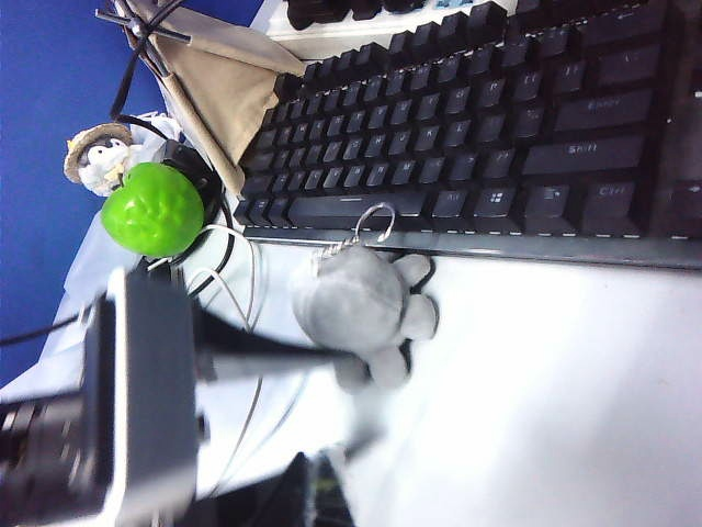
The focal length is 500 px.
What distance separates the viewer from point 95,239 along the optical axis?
49.5 centimetres

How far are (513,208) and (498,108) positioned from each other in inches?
2.17

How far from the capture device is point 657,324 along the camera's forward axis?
194mm

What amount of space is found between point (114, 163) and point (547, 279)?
0.429 meters

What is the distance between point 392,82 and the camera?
0.961 ft

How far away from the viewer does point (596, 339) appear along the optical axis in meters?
0.207

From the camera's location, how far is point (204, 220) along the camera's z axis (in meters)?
0.453

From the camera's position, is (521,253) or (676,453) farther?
(521,253)

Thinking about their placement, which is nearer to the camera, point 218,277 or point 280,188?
point 280,188

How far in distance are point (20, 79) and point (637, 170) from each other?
1.754 feet

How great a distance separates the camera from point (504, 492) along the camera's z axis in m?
0.206

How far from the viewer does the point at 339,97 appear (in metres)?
0.328

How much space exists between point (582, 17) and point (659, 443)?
0.181 meters

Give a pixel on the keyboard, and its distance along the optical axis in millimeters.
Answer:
(494, 122), 234 millimeters

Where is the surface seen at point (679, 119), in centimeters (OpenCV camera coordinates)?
(11.9, -5.3, 18.4)

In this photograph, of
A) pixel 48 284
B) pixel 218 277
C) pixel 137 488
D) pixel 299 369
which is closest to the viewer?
pixel 137 488

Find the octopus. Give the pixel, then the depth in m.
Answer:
(362,307), 0.236 m

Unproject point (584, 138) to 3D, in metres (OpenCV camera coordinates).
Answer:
(0.092, -0.050, 0.203)

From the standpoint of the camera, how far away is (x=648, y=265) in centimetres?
18.7
